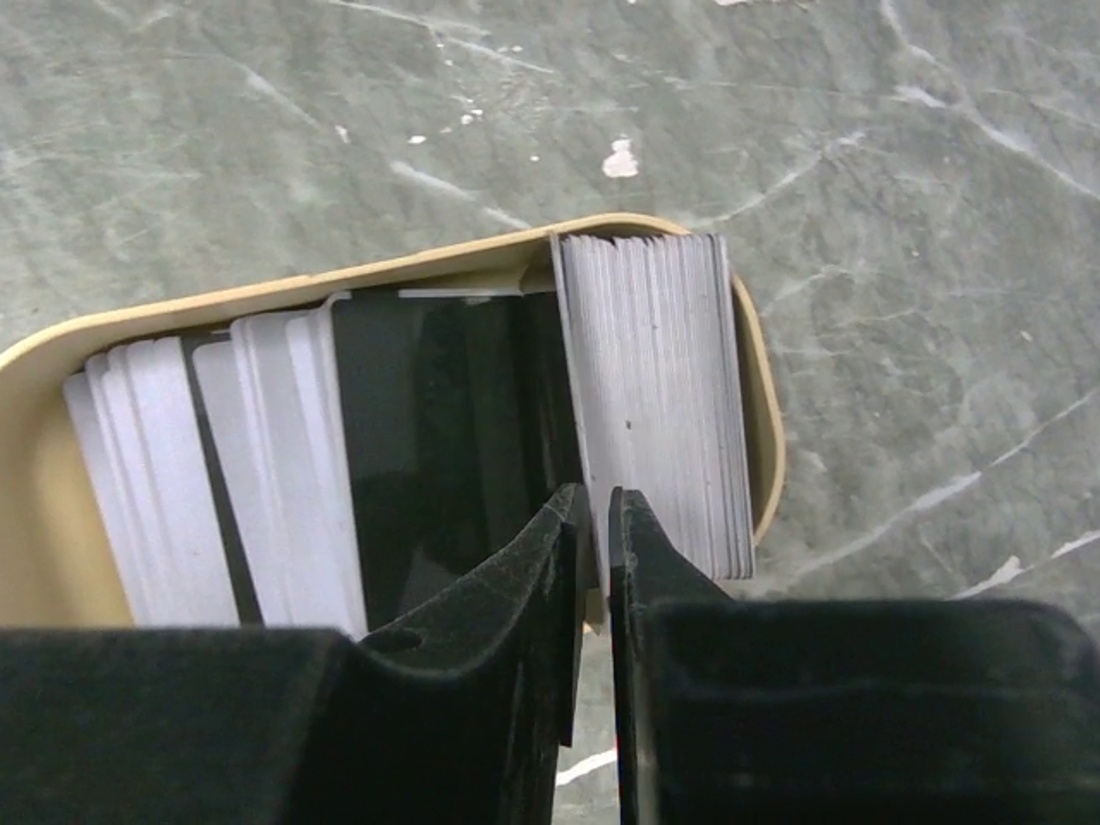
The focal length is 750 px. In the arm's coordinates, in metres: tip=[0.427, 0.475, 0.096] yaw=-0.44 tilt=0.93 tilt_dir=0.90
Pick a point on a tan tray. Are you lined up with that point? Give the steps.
Tan tray: at (16, 511)
Spot straight below the gripper: (531, 475)
Error right in the picture ≈ -0.125 m
Error up in the picture ≈ -0.006 m
Picture right, in the arm's axes = (cos(yaw), sin(yaw)) = (cos(-0.44), sin(-0.44)) = (0.905, -0.426)
Picture up, in the arm's axes = (-sin(yaw), cos(yaw)) = (0.426, 0.905)
Move = error right × picture right + error up × picture up = -0.125 × (0.905, -0.426) + (-0.006) × (0.426, 0.905) = (-0.116, 0.048) m
Goal = tip + move = (0.427, 0.475) + (-0.116, 0.048) = (0.311, 0.523) m
Distance to move = √((-0.116)² + 0.048²) = 0.126 m
Lined up (within 0.02 m)? 0.126 ≥ 0.02, so no
